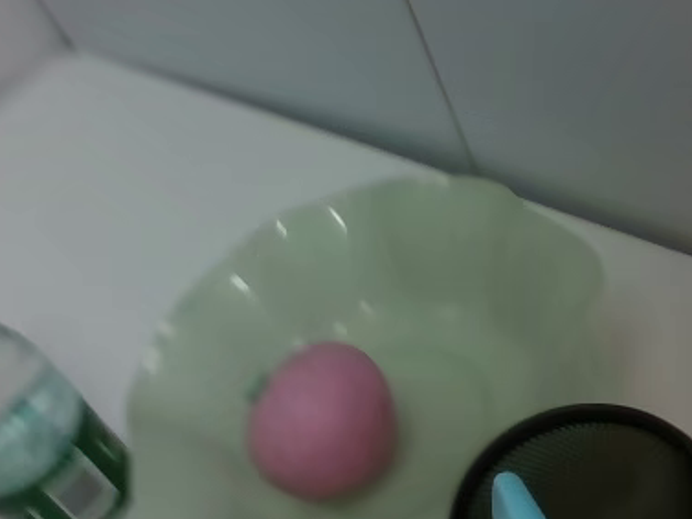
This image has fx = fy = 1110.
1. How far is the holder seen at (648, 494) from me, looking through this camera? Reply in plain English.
I'd estimate 0.360 metres.
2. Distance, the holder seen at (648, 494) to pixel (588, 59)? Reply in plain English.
Looks like 0.196 metres.
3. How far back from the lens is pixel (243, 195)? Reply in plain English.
About 0.665 metres from the camera.
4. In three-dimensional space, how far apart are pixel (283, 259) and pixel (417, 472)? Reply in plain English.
It's about 0.126 metres.
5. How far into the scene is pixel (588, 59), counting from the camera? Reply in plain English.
About 0.474 metres from the camera.
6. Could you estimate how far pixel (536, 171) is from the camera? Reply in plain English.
It's 0.566 metres away.
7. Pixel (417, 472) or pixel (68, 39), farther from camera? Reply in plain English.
Pixel (68, 39) is the farther one.
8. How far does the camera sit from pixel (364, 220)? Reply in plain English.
Somewhere near 0.542 metres.
